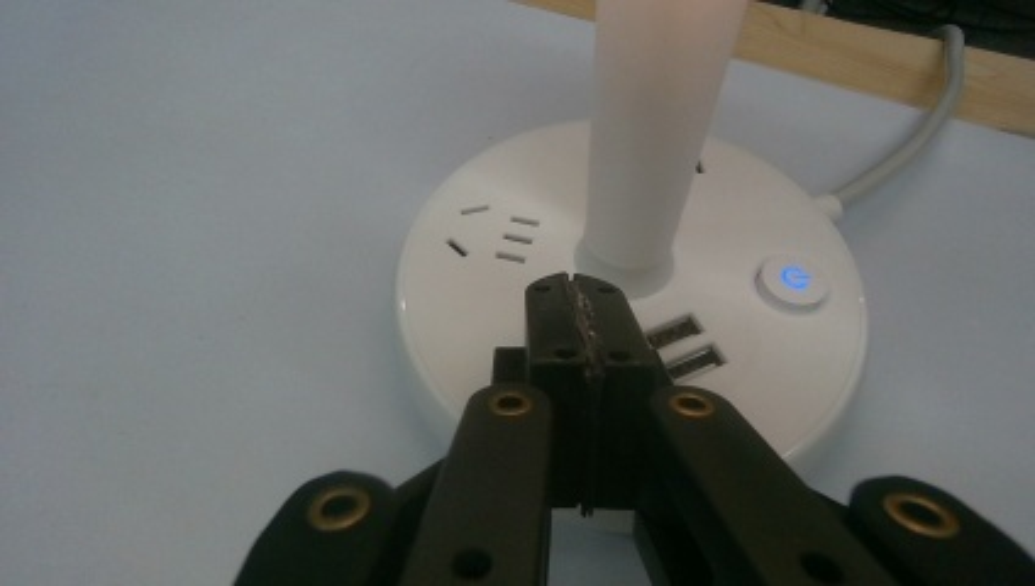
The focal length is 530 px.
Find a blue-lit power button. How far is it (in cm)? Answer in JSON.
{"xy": [792, 282], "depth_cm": 12.5}
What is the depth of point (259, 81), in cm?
23.3
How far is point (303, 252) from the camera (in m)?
0.176
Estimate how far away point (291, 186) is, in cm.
19.5
